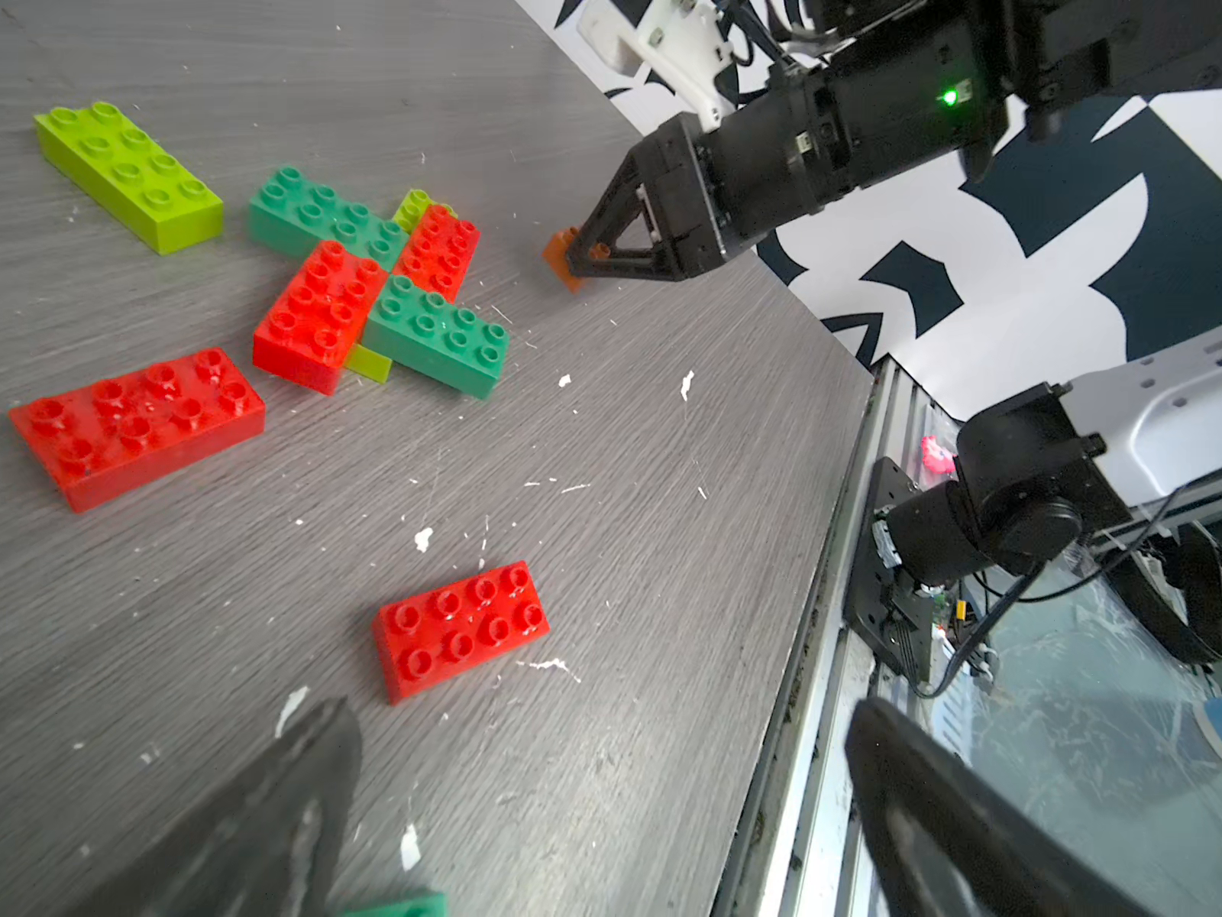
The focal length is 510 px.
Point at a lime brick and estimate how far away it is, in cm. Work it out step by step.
Pixel: (104, 154)
Endpoints: (101, 205), (155, 142)
Size in the image = sqrt((155 - 101)^2 + (205 - 142)^2) = 83 px
Physical size ≈ 3.6 cm
Distance from the camera = focal length * physical size / size in the image = 510 * 3.6 / 83 = 22.1 cm
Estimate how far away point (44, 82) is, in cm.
25.1
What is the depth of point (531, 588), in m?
0.23
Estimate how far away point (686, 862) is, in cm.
22.1
